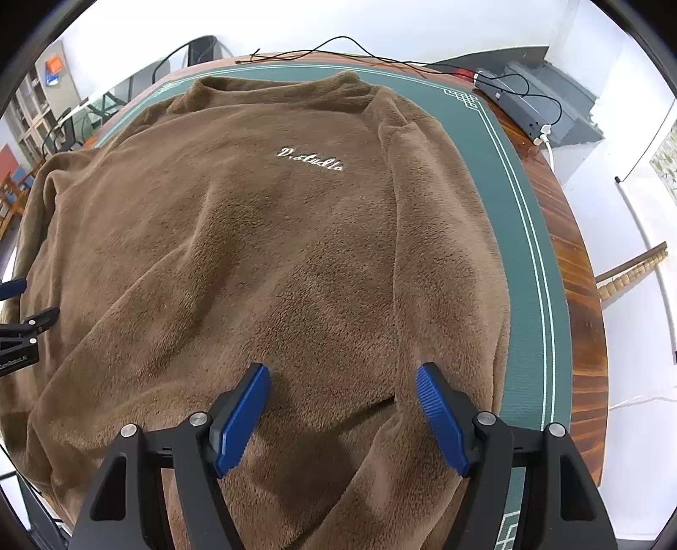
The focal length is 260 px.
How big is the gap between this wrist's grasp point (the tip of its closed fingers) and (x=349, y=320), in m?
0.029

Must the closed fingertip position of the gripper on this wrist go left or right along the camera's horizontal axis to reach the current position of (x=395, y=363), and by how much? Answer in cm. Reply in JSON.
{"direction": "right", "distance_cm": 2.8}

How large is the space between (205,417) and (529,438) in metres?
0.110

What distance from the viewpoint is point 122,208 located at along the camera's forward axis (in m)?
0.171

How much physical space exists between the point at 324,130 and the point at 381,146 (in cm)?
6.0

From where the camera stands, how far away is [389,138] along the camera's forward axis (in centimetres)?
19.5

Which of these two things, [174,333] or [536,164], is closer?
[174,333]

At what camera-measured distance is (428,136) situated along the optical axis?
0.635ft

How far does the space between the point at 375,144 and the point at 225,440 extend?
0.243 meters

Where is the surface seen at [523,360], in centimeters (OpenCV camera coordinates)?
(13.7, 4.7, 15.9)

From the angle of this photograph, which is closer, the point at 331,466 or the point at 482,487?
the point at 482,487

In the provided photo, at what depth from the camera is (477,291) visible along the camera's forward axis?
125mm

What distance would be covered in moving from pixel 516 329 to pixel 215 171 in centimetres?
27.7

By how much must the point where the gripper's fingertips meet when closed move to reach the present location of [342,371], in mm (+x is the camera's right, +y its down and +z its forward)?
(0, 2, 4)

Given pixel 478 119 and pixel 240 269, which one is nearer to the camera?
pixel 240 269

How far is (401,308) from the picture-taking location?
0.471 ft

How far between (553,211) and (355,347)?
1.023 ft

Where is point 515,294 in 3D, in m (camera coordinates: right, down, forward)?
(0.143, -0.002, 0.180)

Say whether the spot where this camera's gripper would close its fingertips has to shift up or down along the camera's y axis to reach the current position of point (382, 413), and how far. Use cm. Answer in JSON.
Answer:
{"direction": "down", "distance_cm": 2.4}

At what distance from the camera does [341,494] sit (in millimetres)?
108

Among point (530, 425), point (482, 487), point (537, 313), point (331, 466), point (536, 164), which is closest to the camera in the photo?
point (482, 487)

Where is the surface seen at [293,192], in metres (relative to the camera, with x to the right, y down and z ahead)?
(-0.035, -0.078, 0.182)

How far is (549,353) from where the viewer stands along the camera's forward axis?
0.162 m

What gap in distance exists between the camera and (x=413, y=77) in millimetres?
371

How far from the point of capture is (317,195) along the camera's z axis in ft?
0.597

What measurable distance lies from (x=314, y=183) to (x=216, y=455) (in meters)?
0.184

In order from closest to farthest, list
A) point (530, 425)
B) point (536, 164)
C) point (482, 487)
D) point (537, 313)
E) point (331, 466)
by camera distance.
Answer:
point (482, 487)
point (331, 466)
point (530, 425)
point (537, 313)
point (536, 164)
